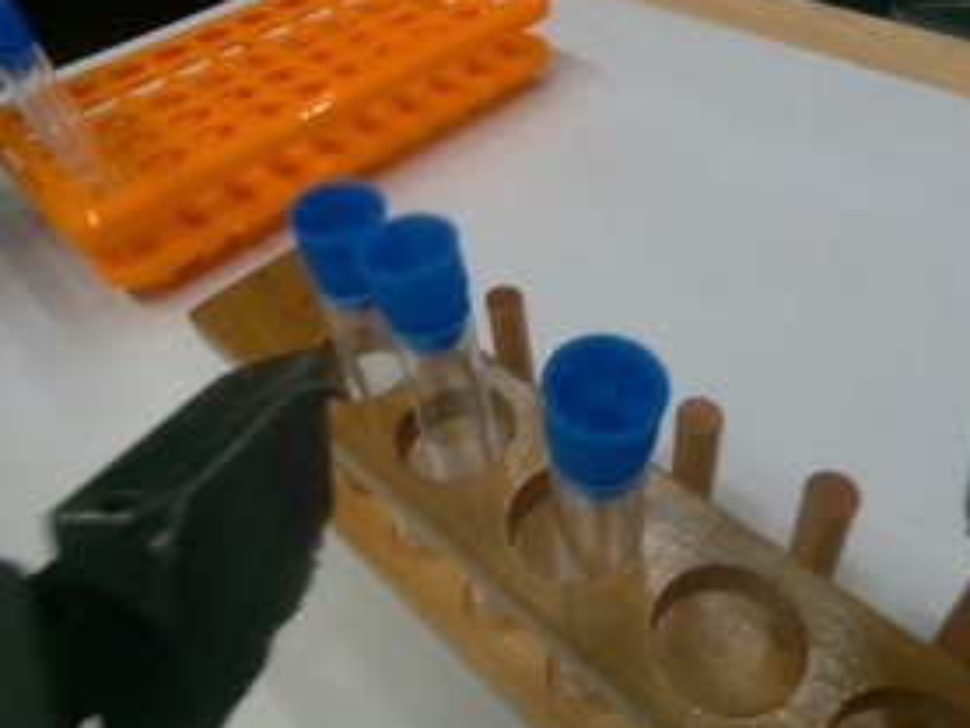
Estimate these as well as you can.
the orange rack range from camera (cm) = 32.9
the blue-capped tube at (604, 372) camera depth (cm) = 9.9
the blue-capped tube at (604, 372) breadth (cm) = 1.3
